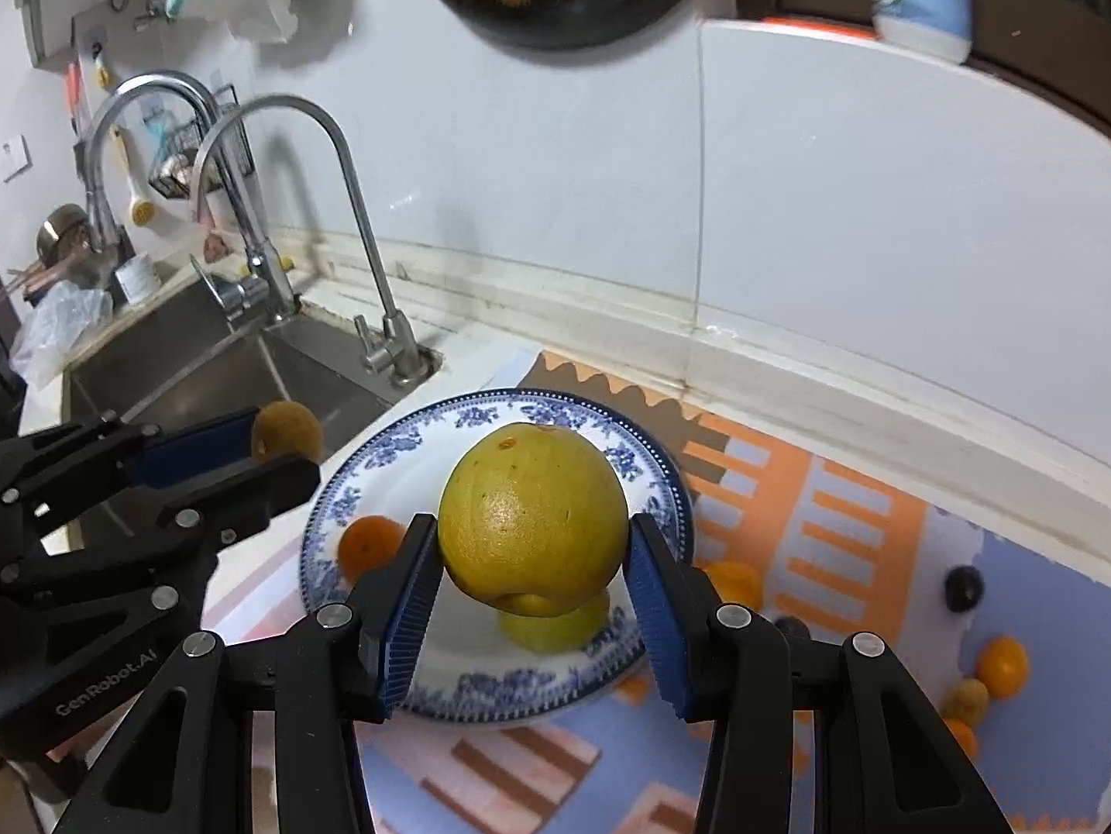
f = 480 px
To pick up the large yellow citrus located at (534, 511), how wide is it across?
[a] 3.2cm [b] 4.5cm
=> b
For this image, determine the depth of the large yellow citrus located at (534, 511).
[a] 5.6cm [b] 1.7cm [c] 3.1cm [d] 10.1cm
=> d
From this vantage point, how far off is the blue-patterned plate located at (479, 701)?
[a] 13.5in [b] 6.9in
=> b
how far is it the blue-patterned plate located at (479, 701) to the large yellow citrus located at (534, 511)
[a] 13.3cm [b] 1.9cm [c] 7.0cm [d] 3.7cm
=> a
